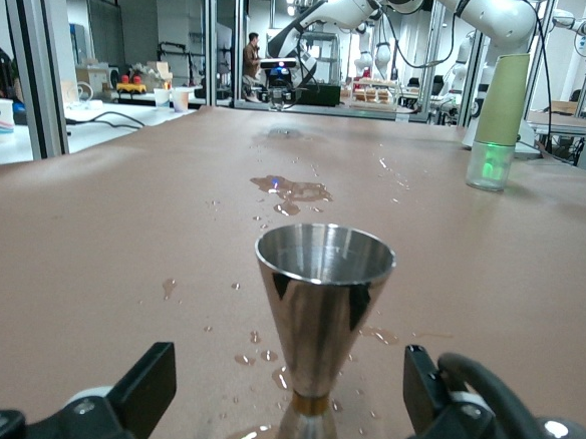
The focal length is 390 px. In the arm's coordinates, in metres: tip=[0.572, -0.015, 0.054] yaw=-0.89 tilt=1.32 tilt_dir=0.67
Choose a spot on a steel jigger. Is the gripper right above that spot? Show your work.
Steel jigger: at (325, 273)
Spot straight below the gripper: (289, 364)
Offset right in the image: about 0.012 m
Offset up in the image: about -0.002 m
Image right, in the arm's axes = (cos(yaw), sin(yaw)) = (cos(-0.89), sin(-0.89)) = (0.629, -0.777)
Image up, in the arm's axes = (-sin(yaw), cos(yaw)) = (0.777, 0.629)
Move = offset right * image right + offset up * image up = 0.012 * (0.629, -0.777) + (-0.002) * (0.777, 0.629) = (0.006, -0.011) m
New position = tip + move = (0.572, -0.015) + (0.006, -0.011) = (0.578, -0.026) m
Length of the move = sqrt(0.006^2 + (-0.011)^2) = 0.013 m
Lined up (within 0.02 m)? 0.013 < 0.02, so yes
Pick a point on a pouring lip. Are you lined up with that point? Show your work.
Pouring lip: at (365, 281)
Spot straight below the gripper: (289, 364)
Offset right in the image: about 0.023 m
Offset up in the image: about -0.027 m, after correcting for the viewing angle (in raw pixels, the point is above the landing spot)
Image right, in the arm's axes = (cos(yaw), sin(yaw)) = (cos(-0.89), sin(-0.89)) = (0.629, -0.777)
Image up, in the arm's axes = (-sin(yaw), cos(yaw)) = (0.777, 0.629)
Move = offset right * image right + offset up * image up = 0.023 * (0.629, -0.777) + (-0.027) * (0.777, 0.629) = (-0.007, -0.035) m
New position = tip + move = (0.572, -0.015) + (-0.007, -0.035) = (0.565, -0.050) m
Length of the move = sqrt((-0.007)^2 + (-0.035)^2) = 0.036 m
Lined up (within 0.02 m)? 0.036 >= 0.02, so no
